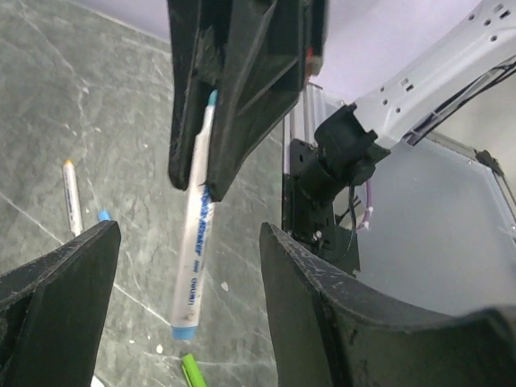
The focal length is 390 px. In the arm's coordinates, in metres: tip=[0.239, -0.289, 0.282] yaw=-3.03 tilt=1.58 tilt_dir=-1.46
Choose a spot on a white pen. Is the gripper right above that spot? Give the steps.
White pen: pixel (188, 288)
Going straight down, the gripper lands at: (173, 258)
Gap right in the image ≈ 0.010 m
Gap up in the image ≈ -0.009 m
Image right, in the arm's axes = (cos(yaw), sin(yaw)) = (cos(-3.03), sin(-3.03)) = (-0.994, -0.111)
Image up, in the arm's axes = (-sin(yaw), cos(yaw)) = (0.111, -0.994)
Move = gap right · image right + gap up · image up = 0.010 · (-0.994, -0.111) + (-0.009) · (0.111, -0.994) = (-0.011, 0.008) m
Target = tip + move = (0.239, -0.289) + (-0.011, 0.008) = (0.228, -0.281) m
Distance to move = √((-0.011)² + 0.008²) = 0.014 m
Lined up (within 0.02 m)? 0.014 < 0.02, so yes
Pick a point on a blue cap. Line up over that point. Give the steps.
Blue cap: pixel (182, 333)
Going straight down, the gripper lands at: (173, 258)
Gap right in the image ≈ 0.013 m
Gap up in the image ≈ -0.023 m
Image right, in the arm's axes = (cos(yaw), sin(yaw)) = (cos(-3.03), sin(-3.03)) = (-0.994, -0.111)
Image up, in the arm's axes = (-sin(yaw), cos(yaw)) = (0.111, -0.994)
Move = gap right · image right + gap up · image up = 0.013 · (-0.994, -0.111) + (-0.023) · (0.111, -0.994) = (-0.015, 0.021) m
Target = tip + move = (0.239, -0.289) + (-0.015, 0.021) = (0.224, -0.268) m
Distance to move = √((-0.015)² + 0.021²) = 0.026 m
Lined up to begin with (within 0.02 m)? 0.026 ≥ 0.02, so no
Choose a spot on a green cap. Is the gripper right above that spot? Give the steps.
Green cap: pixel (190, 371)
Going straight down, the gripper lands at: (173, 258)
Gap right in the image ≈ 0.083 m
Gap up in the image ≈ 0.018 m, after correcting for the viewing angle (in raw pixels, the point is below the landing spot)
Image right, in the arm's axes = (cos(yaw), sin(yaw)) = (cos(-3.03), sin(-3.03)) = (-0.994, -0.111)
Image up, in the arm's axes = (-sin(yaw), cos(yaw)) = (0.111, -0.994)
Move = gap right · image right + gap up · image up = 0.083 · (-0.994, -0.111) + 0.018 · (0.111, -0.994) = (-0.081, -0.027) m
Target = tip + move = (0.239, -0.289) + (-0.081, -0.027) = (0.158, -0.316) m
Distance to move = √((-0.081)² + (-0.027)²) = 0.085 m
Lined up (within 0.02 m)? 0.085 ≥ 0.02, so no
